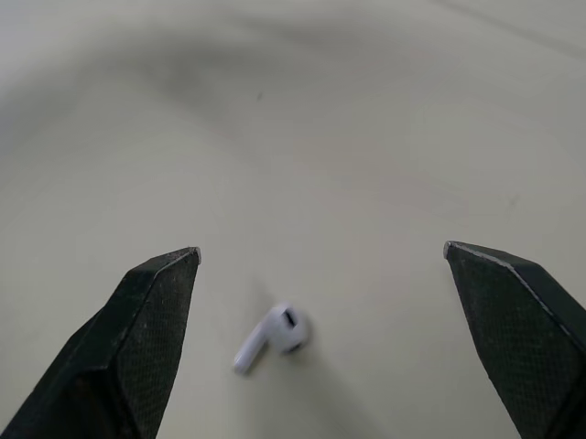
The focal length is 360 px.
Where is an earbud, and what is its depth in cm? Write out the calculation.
Pixel: (273, 335)
Opposite edges: (238, 351), (306, 317)
Size in pixels = √((306 - 238)² + (351 - 317)²) = 76 px
True size ≈ 2.8 cm
Depth = focal length × true size / size in pixels = 360 × 2.8 / 76 = 13.3 cm
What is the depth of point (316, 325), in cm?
13.4
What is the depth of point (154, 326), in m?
0.071
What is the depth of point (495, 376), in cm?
7.7
